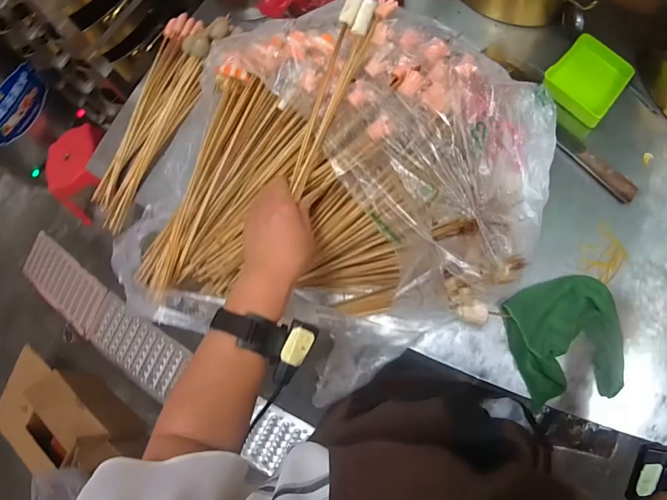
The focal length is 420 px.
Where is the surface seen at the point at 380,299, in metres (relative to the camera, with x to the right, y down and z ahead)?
(0.058, 0.062, 0.519)

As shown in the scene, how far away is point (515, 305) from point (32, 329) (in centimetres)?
198.8

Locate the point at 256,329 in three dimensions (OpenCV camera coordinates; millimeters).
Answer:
(-72, 75, 382)

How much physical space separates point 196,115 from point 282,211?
0.28 m

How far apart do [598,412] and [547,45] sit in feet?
2.27

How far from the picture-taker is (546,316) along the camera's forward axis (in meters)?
0.48

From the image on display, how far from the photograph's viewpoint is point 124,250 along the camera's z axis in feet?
2.05

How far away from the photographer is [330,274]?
54.8 cm

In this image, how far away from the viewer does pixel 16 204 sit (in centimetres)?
168.8

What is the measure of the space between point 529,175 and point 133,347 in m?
1.49

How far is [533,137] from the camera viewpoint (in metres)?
0.45

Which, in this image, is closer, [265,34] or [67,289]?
[265,34]

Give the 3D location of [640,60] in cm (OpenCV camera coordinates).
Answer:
(61.6, -35.7, 59.8)

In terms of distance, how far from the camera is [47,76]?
1.25 meters

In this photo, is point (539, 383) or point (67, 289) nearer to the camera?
point (539, 383)

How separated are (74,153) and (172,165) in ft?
3.61

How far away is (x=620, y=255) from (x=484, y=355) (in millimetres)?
254

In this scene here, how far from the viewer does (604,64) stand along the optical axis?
1.824 feet

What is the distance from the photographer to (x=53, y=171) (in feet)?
4.50

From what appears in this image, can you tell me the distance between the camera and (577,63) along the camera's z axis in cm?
56.4
